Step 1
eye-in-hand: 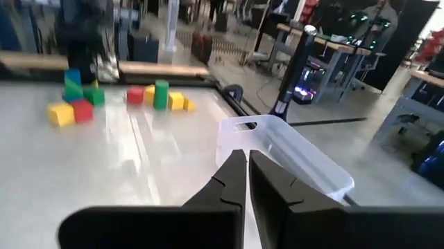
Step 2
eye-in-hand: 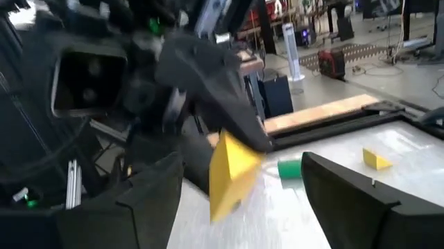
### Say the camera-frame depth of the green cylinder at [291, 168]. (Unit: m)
0.41 metres

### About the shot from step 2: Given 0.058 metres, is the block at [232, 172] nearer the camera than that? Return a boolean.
false

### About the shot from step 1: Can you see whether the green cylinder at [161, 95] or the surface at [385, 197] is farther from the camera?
the surface at [385, 197]

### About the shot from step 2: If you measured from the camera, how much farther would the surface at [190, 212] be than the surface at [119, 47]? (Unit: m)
0.28 metres

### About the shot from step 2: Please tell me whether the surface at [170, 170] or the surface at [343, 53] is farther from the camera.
the surface at [343, 53]

